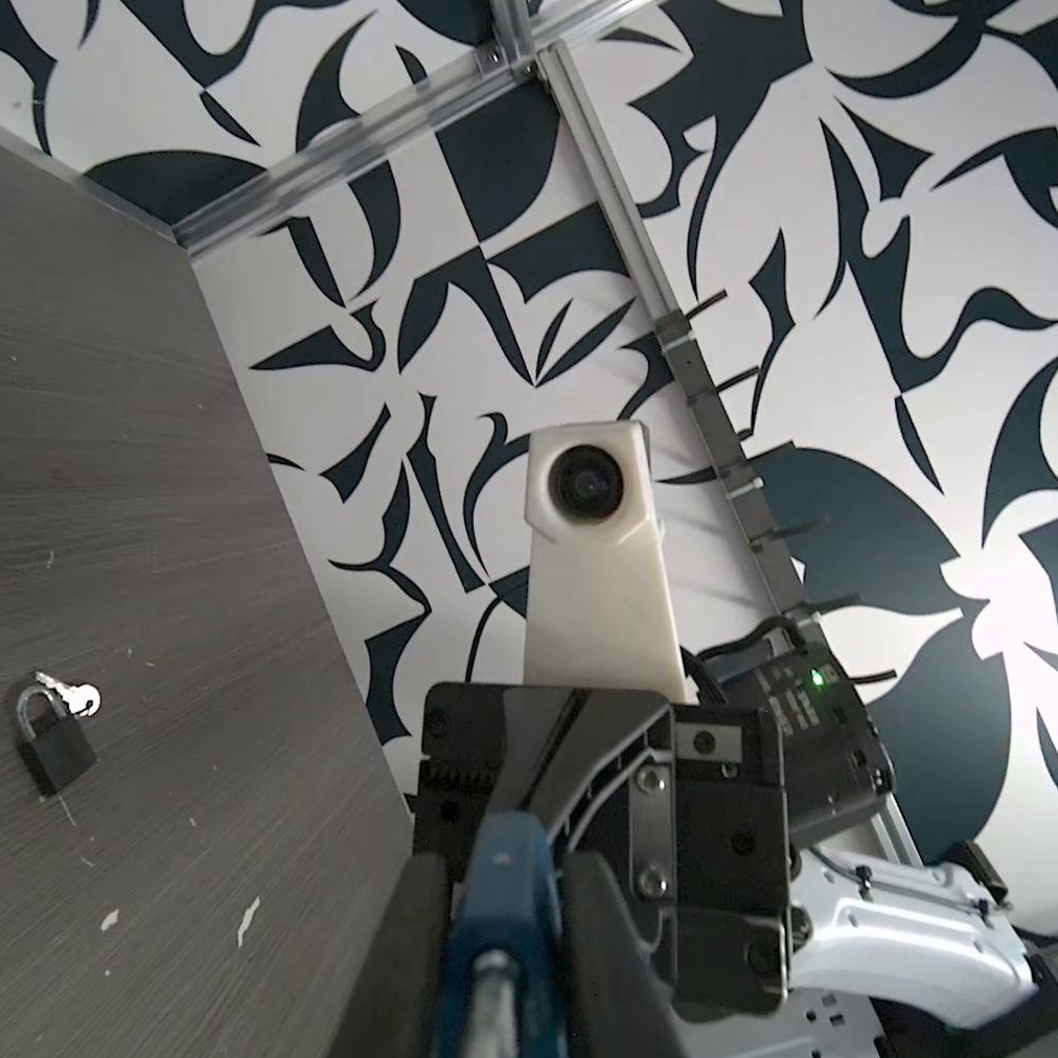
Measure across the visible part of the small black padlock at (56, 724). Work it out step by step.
Actual size ≈ 5.9 cm
Edge pixels: (53, 796), (58, 680)
Size in the image = √((58 − 53)² + (796 − 680)²) = 116 px
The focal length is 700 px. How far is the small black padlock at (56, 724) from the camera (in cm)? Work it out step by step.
Depth = focal length × actual size ÷ size in the image = 700 × 5.9 ÷ 116 = 35.6 cm
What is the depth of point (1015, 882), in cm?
70.0
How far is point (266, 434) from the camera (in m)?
0.823
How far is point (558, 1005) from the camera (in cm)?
6.8
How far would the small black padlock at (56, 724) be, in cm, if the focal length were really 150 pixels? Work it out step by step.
Depth = focal length × actual size ÷ size in the image = 150 × 5.9 ÷ 116 = 7.6 cm
